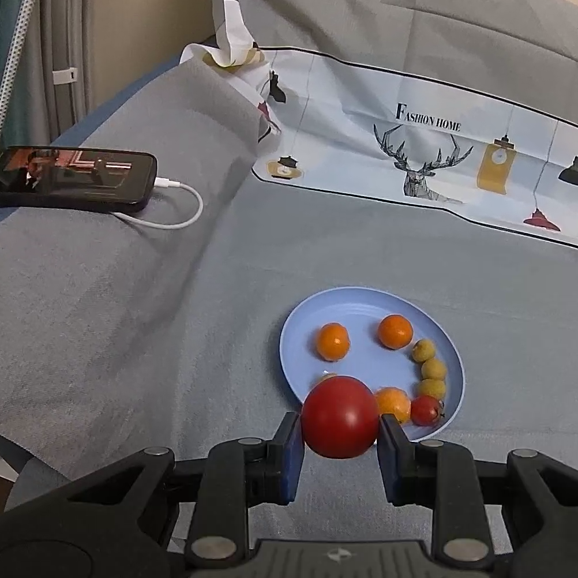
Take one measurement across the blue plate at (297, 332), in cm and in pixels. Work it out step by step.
Physical size: about 19.8 cm
Edge pixels: (282, 326), (465, 387)
Apparent size = sqrt((465 - 282)^2 + (387 - 326)^2) = 193 px
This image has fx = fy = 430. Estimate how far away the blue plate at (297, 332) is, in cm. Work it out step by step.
Distance = focal length * physical size / apparent size = 430 * 19.8 / 193 = 44.1 cm
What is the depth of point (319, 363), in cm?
42.9
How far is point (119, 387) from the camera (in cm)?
27.3
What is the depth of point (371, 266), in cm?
55.9
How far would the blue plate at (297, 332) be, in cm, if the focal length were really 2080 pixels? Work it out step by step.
Distance = focal length * physical size / apparent size = 2080 * 19.8 / 193 = 213.4 cm
